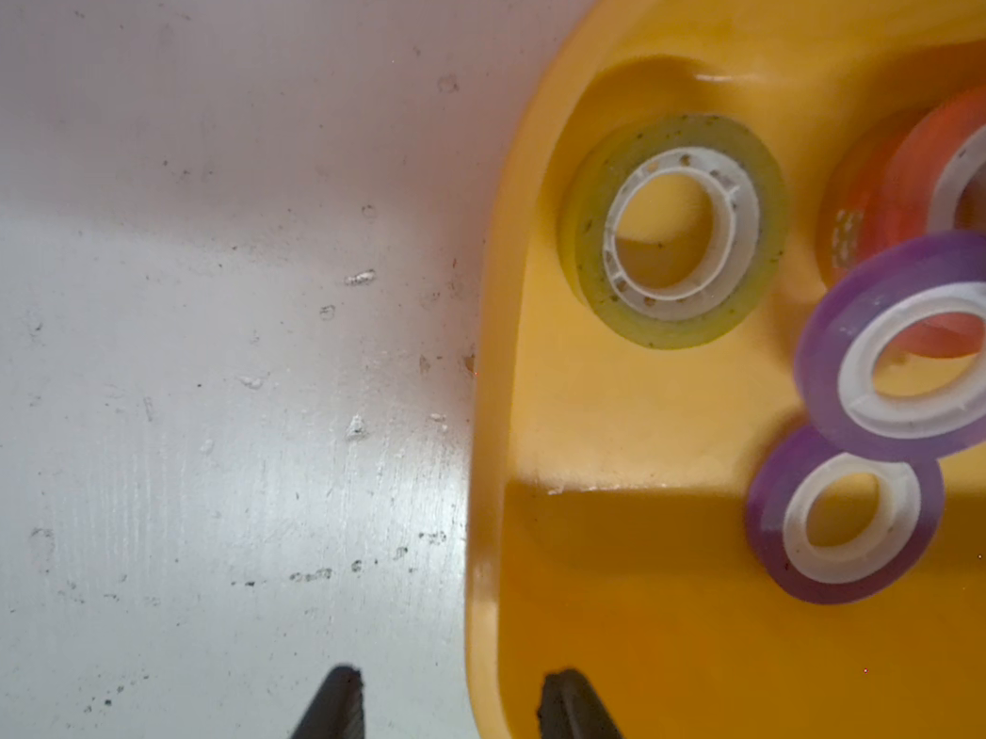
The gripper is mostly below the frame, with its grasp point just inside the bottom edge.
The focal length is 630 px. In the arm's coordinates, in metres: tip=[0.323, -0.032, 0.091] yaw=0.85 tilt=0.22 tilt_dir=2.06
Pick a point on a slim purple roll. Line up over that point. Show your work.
Slim purple roll: pixel (940, 273)
Where the gripper would land: (423, 467)
Gap right in the image ≈ 0.110 m
Gap up in the image ≈ 0.054 m
Image right, in the arm's axes = (cos(yaw), sin(yaw)) = (cos(0.85), sin(0.85)) = (0.660, 0.751)
Image up, in the arm's axes = (-sin(yaw), cos(yaw)) = (-0.751, 0.660)
Move = gap right · image right + gap up · image up = 0.110 · (0.660, 0.751) + 0.054 · (-0.751, 0.660) = (0.032, 0.118) m
New position = tip + move = (0.323, -0.032) + (0.032, 0.118) = (0.355, 0.086) m
Distance to move = √(0.032² + 0.118²) = 0.122 m
Lined up before the move (within 0.02 m)? 0.122 ≥ 0.02, so no
